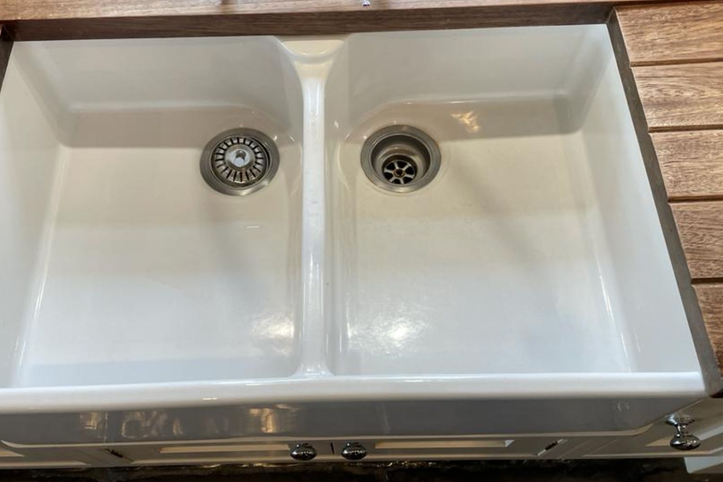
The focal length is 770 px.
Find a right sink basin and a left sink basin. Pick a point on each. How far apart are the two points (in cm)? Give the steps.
Right sink basin: at (494, 213), depth: about 96.1 cm
Left sink basin: at (128, 221), depth: about 96.6 cm
Offset in the image plane: about 45.9 cm
Depth offset = 96.6 - 96.1 = 0.5 cm
Distance = sqrt(offset in the image plane^2 + depth offset^2) = sqrt(45.9^2 + 0.5^2) = 45.9 cm
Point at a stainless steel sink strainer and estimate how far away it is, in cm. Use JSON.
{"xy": [238, 161], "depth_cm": 99.8}
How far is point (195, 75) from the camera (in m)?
0.977
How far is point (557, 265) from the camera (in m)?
0.930
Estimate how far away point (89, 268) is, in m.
0.940
